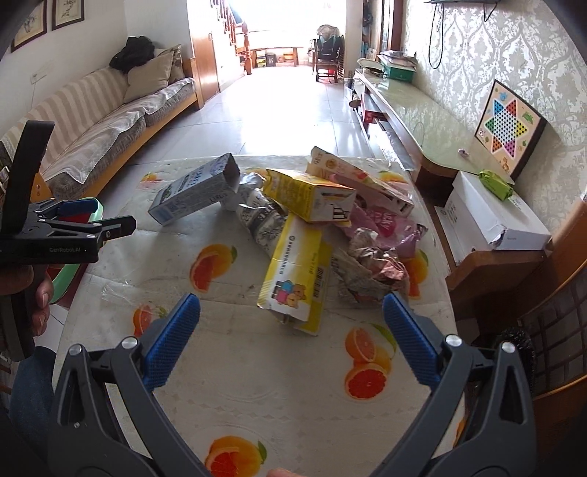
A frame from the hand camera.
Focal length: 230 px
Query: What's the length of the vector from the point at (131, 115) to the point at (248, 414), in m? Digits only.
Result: 1.62
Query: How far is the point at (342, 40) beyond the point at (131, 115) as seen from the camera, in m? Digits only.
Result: 1.05
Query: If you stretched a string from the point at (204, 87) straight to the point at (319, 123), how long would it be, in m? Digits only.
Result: 1.45
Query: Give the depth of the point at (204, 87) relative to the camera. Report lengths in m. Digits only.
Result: 1.98
